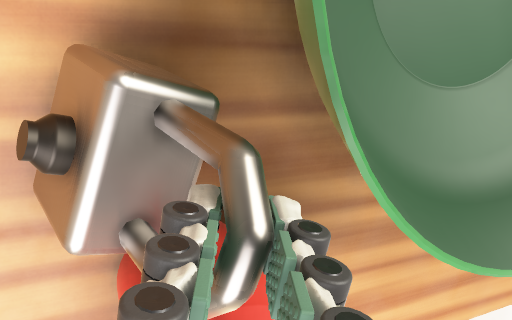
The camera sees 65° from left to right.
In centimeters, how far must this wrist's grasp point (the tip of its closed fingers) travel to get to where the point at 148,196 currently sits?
6.7

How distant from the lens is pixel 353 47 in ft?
0.925

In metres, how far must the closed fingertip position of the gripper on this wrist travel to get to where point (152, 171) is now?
0.065

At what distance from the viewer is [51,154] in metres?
0.175

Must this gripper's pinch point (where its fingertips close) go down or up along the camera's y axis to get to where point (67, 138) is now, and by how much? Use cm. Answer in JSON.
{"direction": "up", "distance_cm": 3.8}

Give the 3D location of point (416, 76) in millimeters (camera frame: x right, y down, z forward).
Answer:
(133, -69, 335)

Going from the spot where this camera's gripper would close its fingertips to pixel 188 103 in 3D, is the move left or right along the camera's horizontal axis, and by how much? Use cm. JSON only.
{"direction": "left", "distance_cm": 2.6}

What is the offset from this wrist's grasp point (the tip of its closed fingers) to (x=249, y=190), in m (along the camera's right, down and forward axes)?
(0.003, -0.018, -0.012)

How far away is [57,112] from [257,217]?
0.134m

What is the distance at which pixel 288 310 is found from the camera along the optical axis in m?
0.103

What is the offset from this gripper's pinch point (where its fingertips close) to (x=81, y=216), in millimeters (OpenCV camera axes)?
(-72, -4, 31)

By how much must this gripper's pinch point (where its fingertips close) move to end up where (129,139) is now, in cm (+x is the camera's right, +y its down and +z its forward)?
(-5.0, -3.7, 3.0)

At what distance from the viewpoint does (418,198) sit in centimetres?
29.0

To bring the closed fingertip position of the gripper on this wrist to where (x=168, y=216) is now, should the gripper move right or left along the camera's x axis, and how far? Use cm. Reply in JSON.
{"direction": "left", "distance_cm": 2.2}

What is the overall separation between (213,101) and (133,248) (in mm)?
78

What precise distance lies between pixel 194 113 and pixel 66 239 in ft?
0.269

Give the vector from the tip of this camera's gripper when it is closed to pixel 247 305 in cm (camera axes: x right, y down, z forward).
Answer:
(0.1, 4.3, 5.1)

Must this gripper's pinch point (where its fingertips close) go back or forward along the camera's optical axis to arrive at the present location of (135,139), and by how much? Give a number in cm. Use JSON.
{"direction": "forward", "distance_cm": 3.2}

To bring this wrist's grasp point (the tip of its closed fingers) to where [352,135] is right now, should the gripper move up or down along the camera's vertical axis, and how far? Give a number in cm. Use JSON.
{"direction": "up", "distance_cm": 3.9}

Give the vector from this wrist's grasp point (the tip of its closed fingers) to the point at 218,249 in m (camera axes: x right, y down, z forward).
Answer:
(-0.018, 0.027, 0.102)
